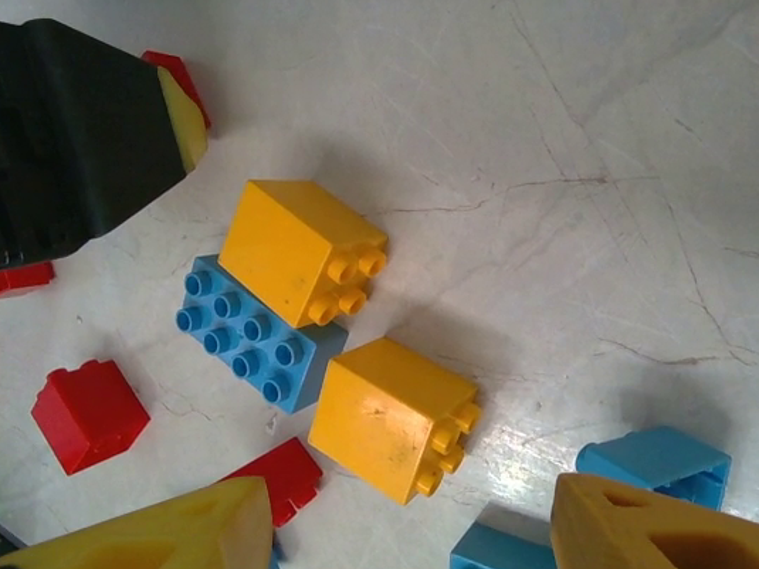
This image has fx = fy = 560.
**Question:** Which sideways nudge to the blue brick at (254, 331) is the risky one with the yellow brick at (393, 416) nearby, right or left from the camera's view?
**Answer:** right

**Question:** Could a small rightward step, from the camera's view, help line the gripper up with the blue brick at (254, 331)?
**Answer:** no

